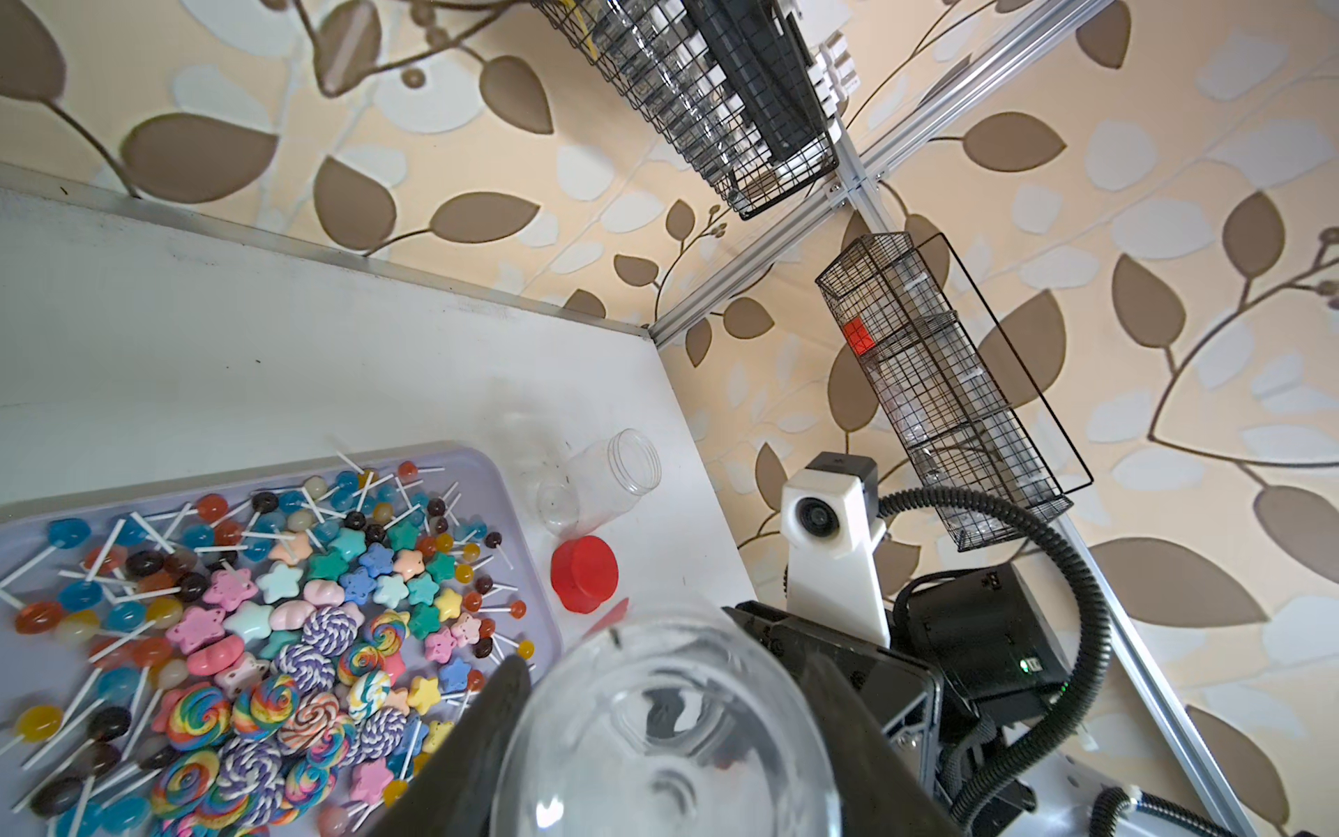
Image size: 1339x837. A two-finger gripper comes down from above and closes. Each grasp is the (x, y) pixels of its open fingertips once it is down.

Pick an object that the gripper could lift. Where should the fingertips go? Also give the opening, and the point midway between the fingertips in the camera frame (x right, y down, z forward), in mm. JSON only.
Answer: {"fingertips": [[606, 432], [638, 518]], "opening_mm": 88, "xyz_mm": [-46, 53, 468]}

